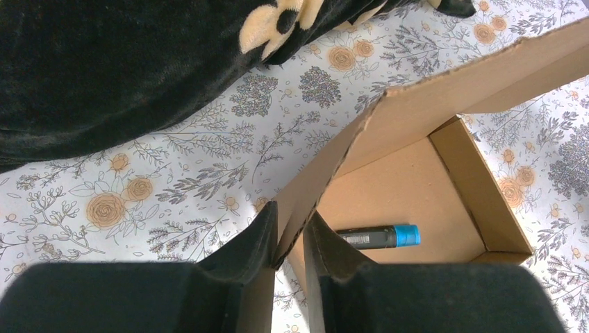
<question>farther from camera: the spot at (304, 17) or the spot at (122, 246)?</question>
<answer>spot at (122, 246)</answer>
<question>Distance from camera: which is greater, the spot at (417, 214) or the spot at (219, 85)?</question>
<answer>spot at (417, 214)</answer>
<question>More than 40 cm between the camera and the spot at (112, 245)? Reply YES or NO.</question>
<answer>NO</answer>
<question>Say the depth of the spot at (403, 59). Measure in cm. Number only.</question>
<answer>44.8</answer>
